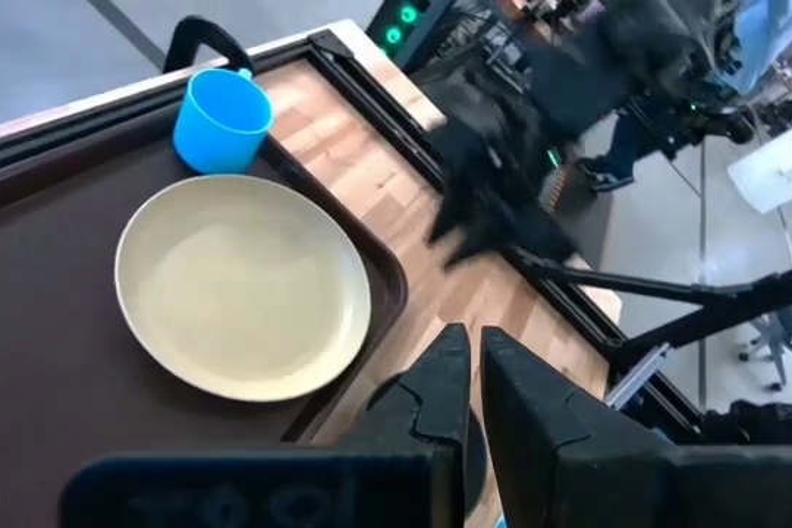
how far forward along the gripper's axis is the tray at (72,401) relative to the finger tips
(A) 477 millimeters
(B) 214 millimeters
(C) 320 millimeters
B
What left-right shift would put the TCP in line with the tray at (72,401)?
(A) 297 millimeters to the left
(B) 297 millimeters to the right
A
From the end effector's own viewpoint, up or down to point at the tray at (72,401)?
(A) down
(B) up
A
